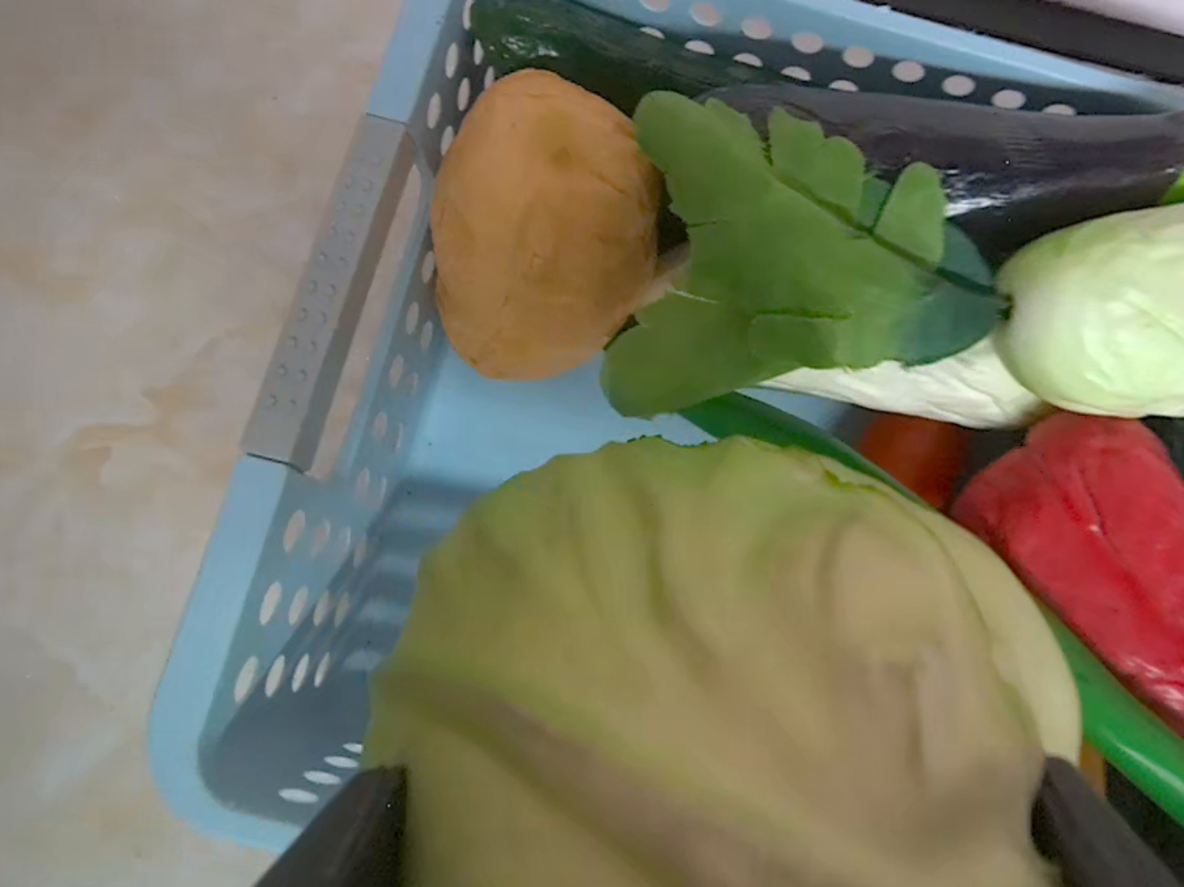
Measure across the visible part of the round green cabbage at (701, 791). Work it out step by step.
Physical span ~ 6.0 cm
Endpoints: (407, 791), (1039, 791)
Span in pixels = 1039 - 407 = 632 px
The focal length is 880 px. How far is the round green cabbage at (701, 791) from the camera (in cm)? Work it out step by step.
Depth = focal length * physical span / span in pixels = 880 * 6.0 / 632 = 8.4 cm
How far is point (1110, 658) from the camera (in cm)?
20.8
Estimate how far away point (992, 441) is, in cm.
25.7
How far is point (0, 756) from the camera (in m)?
0.237
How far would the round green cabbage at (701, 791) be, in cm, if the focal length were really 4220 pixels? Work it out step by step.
Depth = focal length * physical span / span in pixels = 4220 * 6.0 / 632 = 40.1 cm
